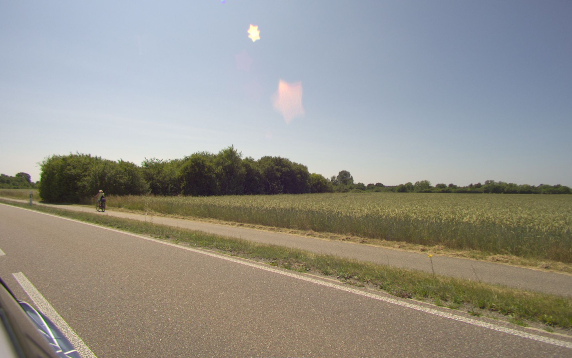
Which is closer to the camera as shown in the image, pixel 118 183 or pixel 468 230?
pixel 468 230

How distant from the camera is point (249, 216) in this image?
16267 millimetres

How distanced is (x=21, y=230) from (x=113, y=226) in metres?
2.68

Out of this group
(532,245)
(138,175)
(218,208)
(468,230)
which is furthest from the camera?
(138,175)

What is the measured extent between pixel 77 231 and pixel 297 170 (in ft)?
152

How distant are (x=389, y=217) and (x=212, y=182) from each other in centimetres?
3342

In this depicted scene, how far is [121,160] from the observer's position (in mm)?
36099

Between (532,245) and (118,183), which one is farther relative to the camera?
(118,183)

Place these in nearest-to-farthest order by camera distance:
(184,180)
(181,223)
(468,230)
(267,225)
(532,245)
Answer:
(532,245)
(468,230)
(267,225)
(181,223)
(184,180)

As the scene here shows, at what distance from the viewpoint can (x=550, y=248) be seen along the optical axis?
827 cm

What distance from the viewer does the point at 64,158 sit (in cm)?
3694

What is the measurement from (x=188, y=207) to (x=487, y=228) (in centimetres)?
1664

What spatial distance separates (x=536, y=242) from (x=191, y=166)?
127 ft

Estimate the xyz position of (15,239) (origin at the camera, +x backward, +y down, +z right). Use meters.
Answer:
(-8.08, 1.63, -7.22)

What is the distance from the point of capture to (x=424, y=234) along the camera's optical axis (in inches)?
419

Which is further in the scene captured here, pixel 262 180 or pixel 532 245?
pixel 262 180

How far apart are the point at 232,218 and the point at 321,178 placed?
5030 cm

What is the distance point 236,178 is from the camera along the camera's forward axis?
144ft

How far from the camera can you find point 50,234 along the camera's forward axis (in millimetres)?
9043

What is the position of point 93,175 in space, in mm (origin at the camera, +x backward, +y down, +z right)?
(-32475, -286, -20482)

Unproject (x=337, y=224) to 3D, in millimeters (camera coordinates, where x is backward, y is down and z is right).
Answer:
(-12506, 1901, 2370)

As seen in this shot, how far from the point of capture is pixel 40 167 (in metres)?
37.7

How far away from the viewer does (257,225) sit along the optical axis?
50.8 ft
